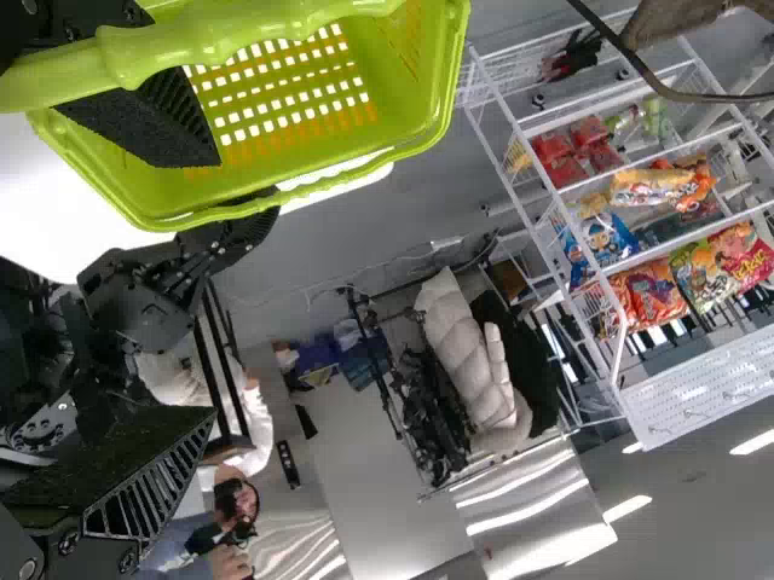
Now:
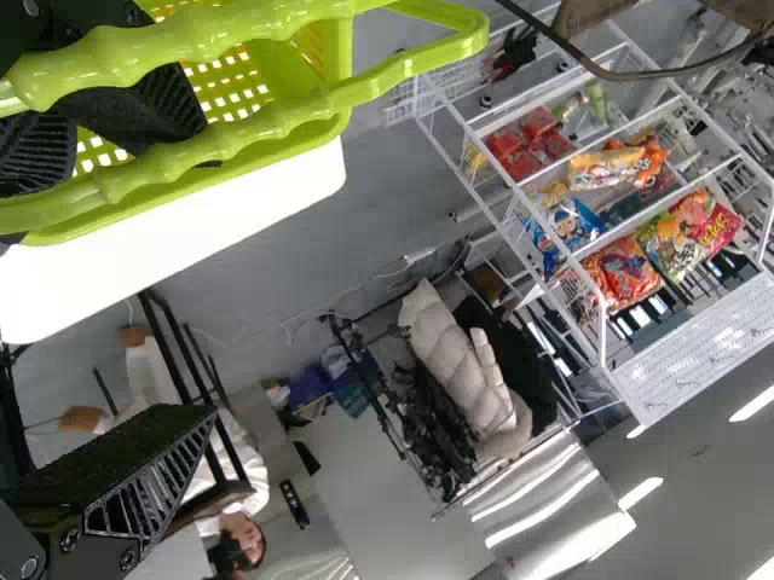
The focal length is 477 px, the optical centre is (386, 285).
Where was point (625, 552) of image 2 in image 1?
[602, 563]
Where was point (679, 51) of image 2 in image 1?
[747, 72]
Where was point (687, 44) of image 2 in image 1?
[757, 66]
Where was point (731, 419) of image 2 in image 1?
[731, 452]
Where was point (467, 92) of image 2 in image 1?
[521, 88]
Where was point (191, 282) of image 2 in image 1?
hidden
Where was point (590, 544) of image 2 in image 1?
[569, 549]
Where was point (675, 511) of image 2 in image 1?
[658, 532]
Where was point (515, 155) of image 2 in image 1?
[560, 160]
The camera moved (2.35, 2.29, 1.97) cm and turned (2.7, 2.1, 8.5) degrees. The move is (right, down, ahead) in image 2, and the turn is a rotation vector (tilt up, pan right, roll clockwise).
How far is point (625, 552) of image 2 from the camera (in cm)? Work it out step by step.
Match in image 1: (602, 563)
Lens distortion: small
Without the rotation = (602, 563) rotated by (-2.7, -2.1, -8.5) degrees = (627, 554)
Disparity in x = 627 - 625 = 2 px, too small to triangulate
Depth by eye ≈ 395.1 cm
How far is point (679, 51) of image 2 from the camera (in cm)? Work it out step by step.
Match in image 1: (747, 72)
Lens distortion: small
Without the rotation = (747, 72) rotated by (-2.7, -2.1, -8.5) degrees = (681, 56)
Disparity in y = 56 - 51 = 5 px, too small to triangulate
Depth by eye ≈ 278.1 cm
